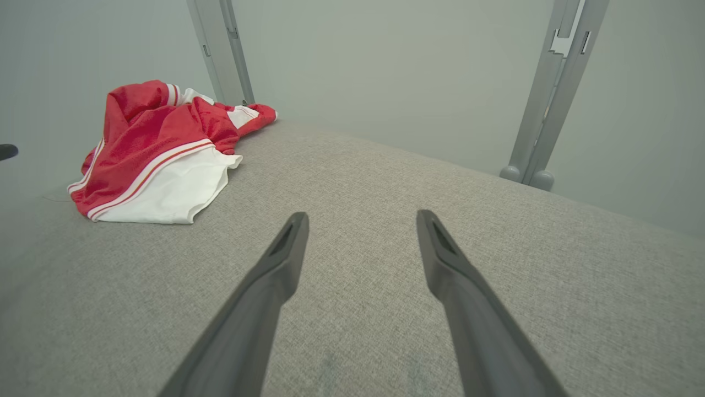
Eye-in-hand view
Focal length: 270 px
What is the distance between the camera and the point at column 280, row 348, in metres? Just the number. 0.166
Tell me the distance from the viewpoint to the point at column 325, row 53. Use metres. Just the number. 0.775
Which is closer to where the photo was taken from, the point at column 364, row 371 or the point at column 91, row 266? point at column 364, row 371
Does the point at column 59, row 174 lie beyond 1.4 meters of the camera? True or false? false
What distance is the point at column 313, row 108 from the camera at, in metres? Just the number. 0.915
